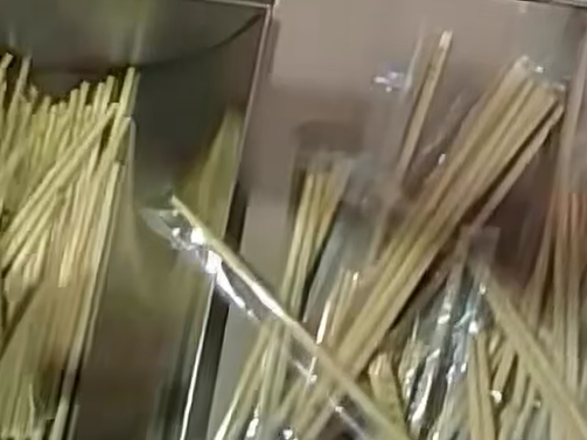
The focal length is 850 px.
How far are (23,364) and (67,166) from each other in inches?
5.24

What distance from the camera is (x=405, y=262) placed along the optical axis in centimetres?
44.7

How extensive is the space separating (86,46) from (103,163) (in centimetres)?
9.2

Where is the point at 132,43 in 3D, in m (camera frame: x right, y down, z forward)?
(-0.113, -0.124, 0.614)

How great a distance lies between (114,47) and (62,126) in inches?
2.70

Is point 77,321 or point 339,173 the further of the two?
point 77,321

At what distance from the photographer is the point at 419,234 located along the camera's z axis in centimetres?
45.3

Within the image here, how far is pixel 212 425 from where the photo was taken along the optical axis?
443 millimetres

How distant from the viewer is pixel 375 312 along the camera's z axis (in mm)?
436

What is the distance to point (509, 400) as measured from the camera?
0.42 meters

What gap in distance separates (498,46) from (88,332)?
30.7cm

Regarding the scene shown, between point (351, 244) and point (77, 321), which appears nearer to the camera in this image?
point (351, 244)

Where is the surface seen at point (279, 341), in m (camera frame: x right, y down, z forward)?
(-0.007, 0.063, 0.445)

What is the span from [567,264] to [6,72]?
1.318ft

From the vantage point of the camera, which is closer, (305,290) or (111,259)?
(305,290)

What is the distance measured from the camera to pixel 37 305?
21.55 inches

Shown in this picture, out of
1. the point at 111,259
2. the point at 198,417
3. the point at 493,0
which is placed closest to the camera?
the point at 198,417

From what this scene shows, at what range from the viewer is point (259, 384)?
17.42 inches

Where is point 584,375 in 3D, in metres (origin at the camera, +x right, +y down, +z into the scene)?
(0.148, 0.080, 0.424)

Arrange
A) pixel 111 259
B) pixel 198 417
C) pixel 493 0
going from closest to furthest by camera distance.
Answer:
pixel 198 417
pixel 493 0
pixel 111 259

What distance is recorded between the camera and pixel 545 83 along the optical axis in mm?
490

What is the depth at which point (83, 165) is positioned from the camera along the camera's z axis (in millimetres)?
583

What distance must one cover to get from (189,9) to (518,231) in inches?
11.11
